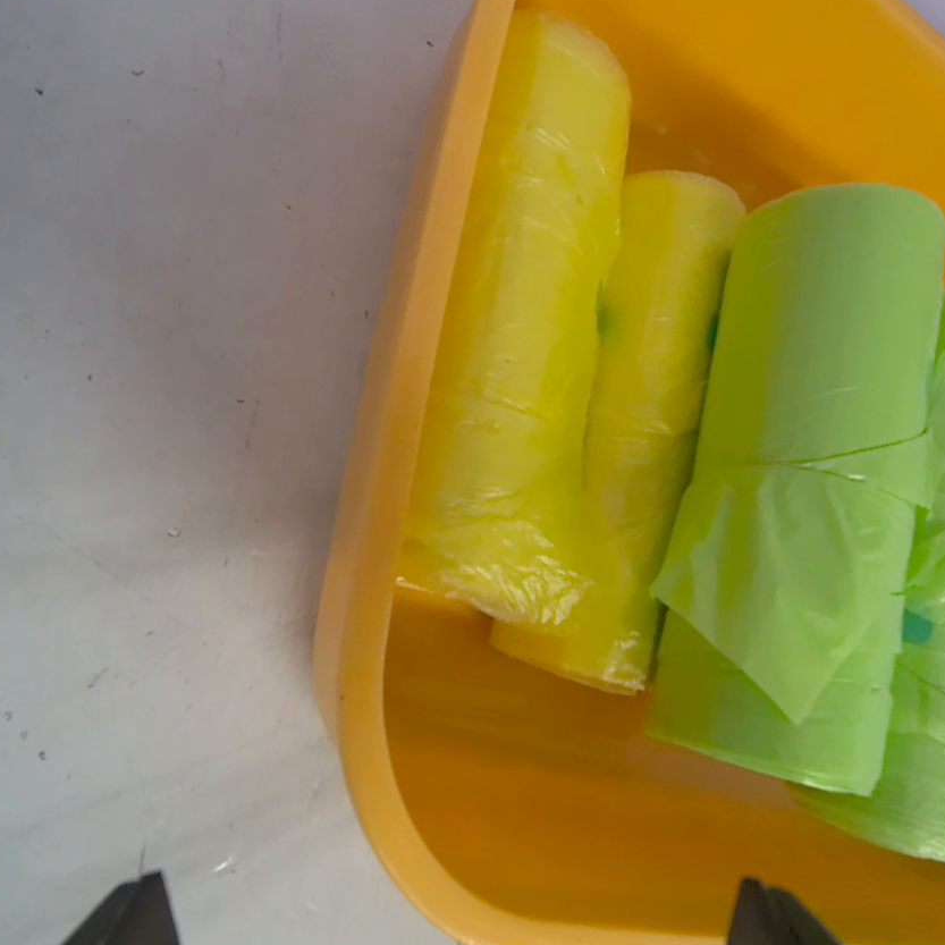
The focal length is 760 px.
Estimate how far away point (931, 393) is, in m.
0.191
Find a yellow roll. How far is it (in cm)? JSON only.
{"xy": [676, 209], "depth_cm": 20.5}
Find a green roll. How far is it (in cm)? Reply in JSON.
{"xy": [934, 809], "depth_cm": 18.0}
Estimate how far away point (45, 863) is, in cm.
16.6
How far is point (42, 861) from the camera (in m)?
0.166
